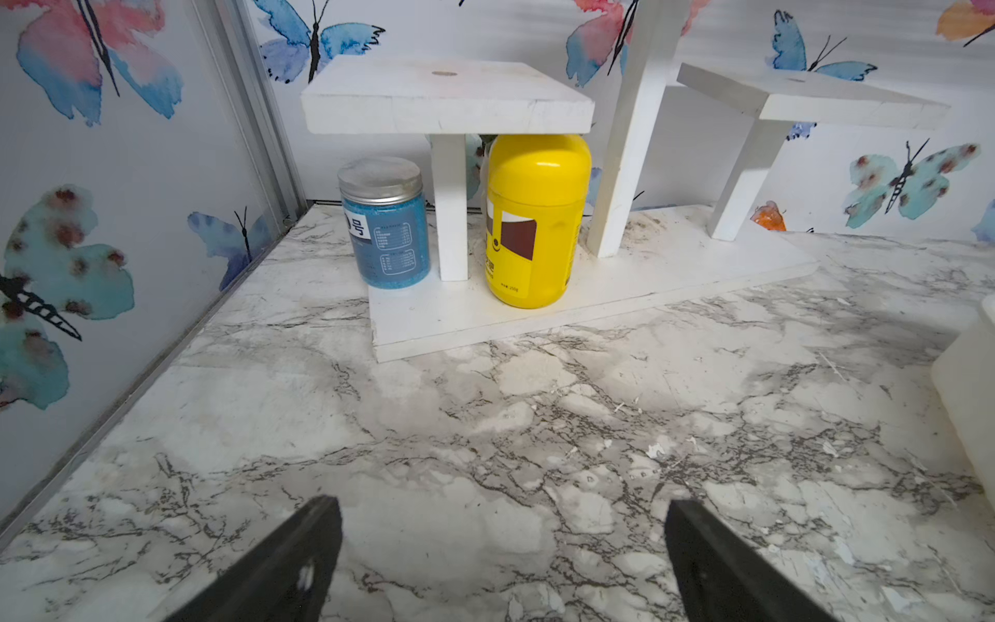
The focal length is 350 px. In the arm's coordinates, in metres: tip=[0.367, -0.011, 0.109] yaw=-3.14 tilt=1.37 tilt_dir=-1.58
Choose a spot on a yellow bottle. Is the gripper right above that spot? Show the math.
Yellow bottle: pixel (540, 167)
Going straight down, the gripper lands at: (491, 620)
Error right in the picture: about 0.021 m
Error up in the picture: about 0.179 m
Picture right, in the arm's axes = (cos(yaw), sin(yaw)) = (cos(-3.14), sin(-3.14)) = (-1.000, -0.002)
Picture up, in the arm's axes = (-sin(yaw), cos(yaw)) = (0.002, -1.000)
Move = error right * picture right + error up * picture up = 0.021 * (-1.000, -0.002) + 0.179 * (0.002, -1.000) = (-0.021, -0.179) m
Goal = tip + move = (0.367, -0.011) + (-0.021, -0.179) = (0.346, -0.190) m
Length of the move = sqrt((-0.021)^2 + (-0.179)^2) = 0.180 m
Lined up (within 0.02 m)? 0.180 >= 0.02, so no
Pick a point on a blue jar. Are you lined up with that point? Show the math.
Blue jar: pixel (378, 182)
Going straight down, the gripper lands at: (491, 620)
Error right in the picture: about -0.091 m
Error up in the picture: about 0.208 m
Picture right, in the arm's axes = (cos(yaw), sin(yaw)) = (cos(-3.14), sin(-3.14)) = (-1.000, -0.002)
Picture up, in the arm's axes = (-sin(yaw), cos(yaw)) = (0.002, -1.000)
Move = error right * picture right + error up * picture up = -0.091 * (-1.000, -0.002) + 0.208 * (0.002, -1.000) = (0.091, -0.208) m
Goal = tip + move = (0.367, -0.011) + (0.091, -0.208) = (0.458, -0.219) m
Length of the move = sqrt(0.091^2 + (-0.208)^2) = 0.227 m
Lined up (within 0.02 m)? 0.227 >= 0.02, so no
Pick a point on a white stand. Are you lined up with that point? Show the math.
White stand: pixel (782, 98)
Going straight down, the gripper lands at: (491, 620)
Error right in the picture: about 0.196 m
Error up in the picture: about 0.244 m
Picture right, in the arm's axes = (cos(yaw), sin(yaw)) = (cos(-3.14), sin(-3.14)) = (-1.000, -0.002)
Picture up, in the arm's axes = (-sin(yaw), cos(yaw)) = (0.002, -1.000)
Move = error right * picture right + error up * picture up = 0.196 * (-1.000, -0.002) + 0.244 * (0.002, -1.000) = (-0.196, -0.244) m
Goal = tip + move = (0.367, -0.011) + (-0.196, -0.244) = (0.171, -0.255) m
Length of the move = sqrt((-0.196)^2 + (-0.244)^2) = 0.313 m
Lined up (within 0.02 m)? 0.313 >= 0.02, so no
